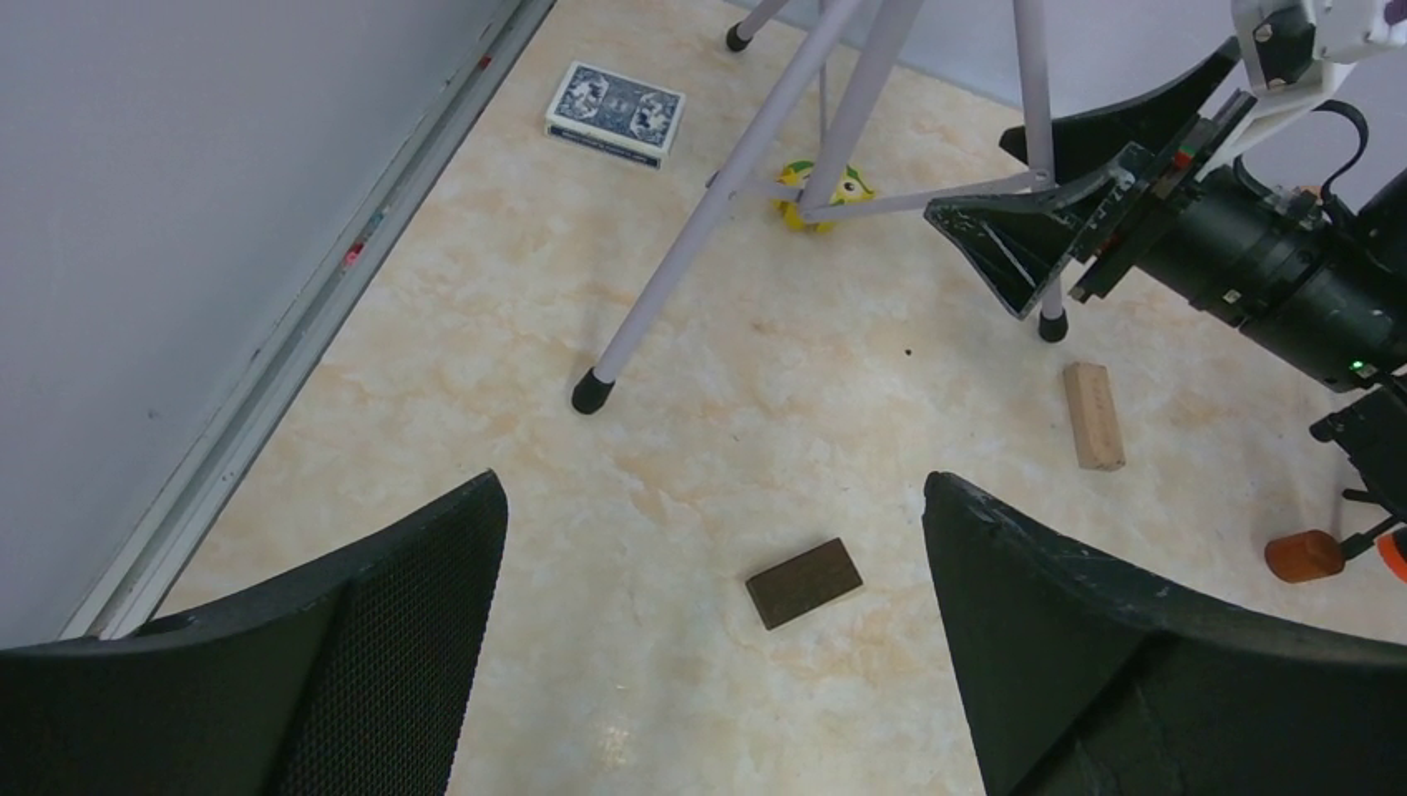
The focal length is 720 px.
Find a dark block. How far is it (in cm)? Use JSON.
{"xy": [788, 589], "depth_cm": 39.7}
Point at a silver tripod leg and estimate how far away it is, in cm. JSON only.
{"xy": [593, 388], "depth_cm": 41.8}
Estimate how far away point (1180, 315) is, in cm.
55.9
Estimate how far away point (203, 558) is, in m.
0.364
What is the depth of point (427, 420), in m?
0.416
